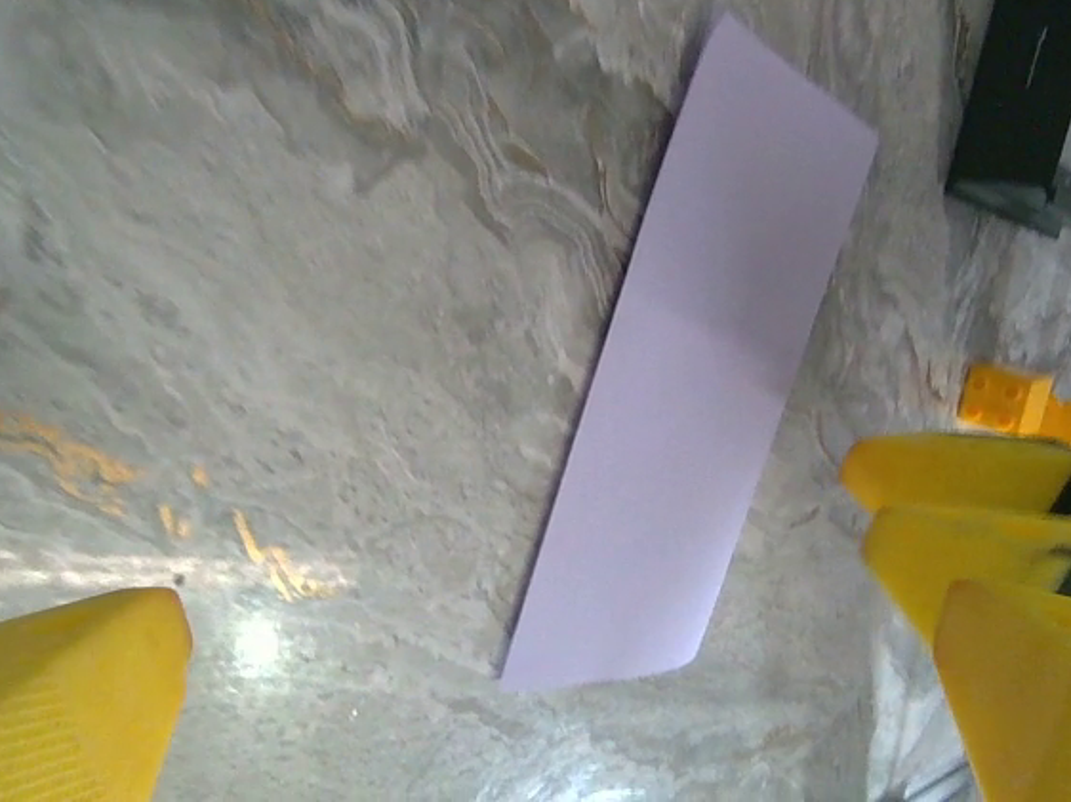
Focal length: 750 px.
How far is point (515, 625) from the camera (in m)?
0.21
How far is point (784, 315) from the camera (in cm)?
26.6
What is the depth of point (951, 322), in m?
0.38
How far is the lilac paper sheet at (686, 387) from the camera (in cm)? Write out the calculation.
Actual size ≈ 20.6 cm
Endpoints: (582, 682), (797, 75)
Size in pixels = √((797 − 582)² + (682 − 75)²) = 644 px
Distance = focal length × actual size ÷ size in pixels = 750 × 20.6 ÷ 644 = 24.0 cm
